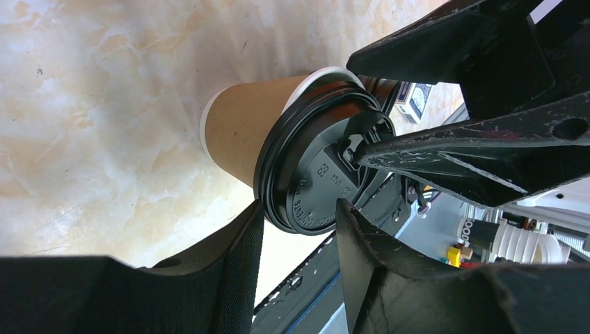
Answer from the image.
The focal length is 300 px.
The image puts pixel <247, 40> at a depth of 220 millimetres.
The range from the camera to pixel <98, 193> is 169 millimetres.
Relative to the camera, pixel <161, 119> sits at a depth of 187 millimetres.
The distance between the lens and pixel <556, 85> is 136 millimetres.
